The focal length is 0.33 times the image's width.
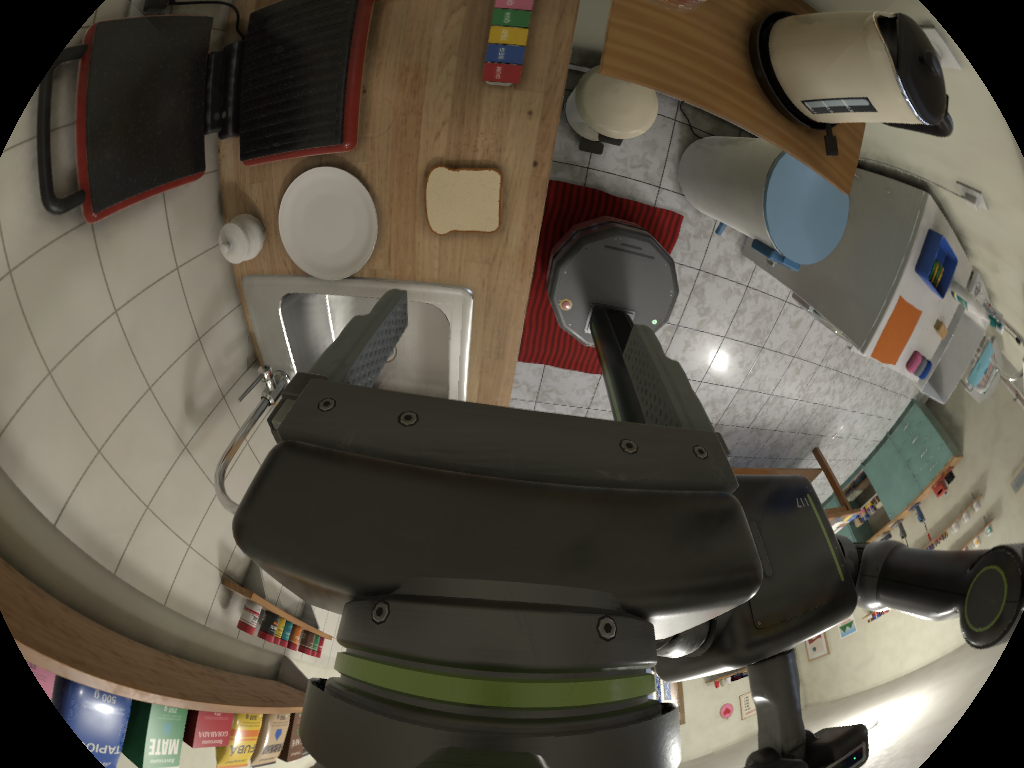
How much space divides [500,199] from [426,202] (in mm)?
110

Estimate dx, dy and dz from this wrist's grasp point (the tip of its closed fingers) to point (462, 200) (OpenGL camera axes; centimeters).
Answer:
(-7.6, 23.6, -27.6)

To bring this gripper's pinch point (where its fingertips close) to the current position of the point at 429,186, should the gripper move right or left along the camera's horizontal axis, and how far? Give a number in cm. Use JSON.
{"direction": "left", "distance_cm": 12.4}

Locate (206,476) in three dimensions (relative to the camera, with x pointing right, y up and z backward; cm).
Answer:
(-64.3, -19.5, -48.5)

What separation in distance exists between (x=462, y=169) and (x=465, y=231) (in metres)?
0.096

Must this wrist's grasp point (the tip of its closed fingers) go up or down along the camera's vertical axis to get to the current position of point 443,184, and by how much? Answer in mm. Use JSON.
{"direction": "up", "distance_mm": 257}

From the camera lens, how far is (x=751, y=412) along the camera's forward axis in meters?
1.886

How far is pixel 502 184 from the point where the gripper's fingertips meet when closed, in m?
0.367

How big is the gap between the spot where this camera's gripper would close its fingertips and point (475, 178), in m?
0.369

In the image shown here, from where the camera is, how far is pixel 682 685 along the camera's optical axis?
8.195ft

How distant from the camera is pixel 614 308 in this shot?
1.231 m

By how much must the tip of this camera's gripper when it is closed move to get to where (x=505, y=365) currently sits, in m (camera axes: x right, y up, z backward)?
(-0.016, 0.005, -0.475)

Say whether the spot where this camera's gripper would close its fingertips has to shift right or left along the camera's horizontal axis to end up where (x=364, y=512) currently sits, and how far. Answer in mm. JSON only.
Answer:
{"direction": "left", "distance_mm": 29}

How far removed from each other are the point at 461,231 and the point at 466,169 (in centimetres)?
9.6

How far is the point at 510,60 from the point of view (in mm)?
293

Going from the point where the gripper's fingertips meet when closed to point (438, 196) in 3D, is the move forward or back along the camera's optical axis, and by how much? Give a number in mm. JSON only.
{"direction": "forward", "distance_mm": 272}

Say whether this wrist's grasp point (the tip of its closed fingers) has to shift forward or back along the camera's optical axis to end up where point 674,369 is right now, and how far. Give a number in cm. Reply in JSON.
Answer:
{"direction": "back", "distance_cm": 3.4}

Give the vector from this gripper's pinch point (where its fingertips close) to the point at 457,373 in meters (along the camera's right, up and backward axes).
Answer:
(-0.110, -0.010, -0.489)

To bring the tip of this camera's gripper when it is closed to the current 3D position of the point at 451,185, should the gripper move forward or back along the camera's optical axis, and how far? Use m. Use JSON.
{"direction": "forward", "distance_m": 0.261}

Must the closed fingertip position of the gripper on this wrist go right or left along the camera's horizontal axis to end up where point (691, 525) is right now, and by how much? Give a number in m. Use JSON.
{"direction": "right", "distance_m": 0.033}
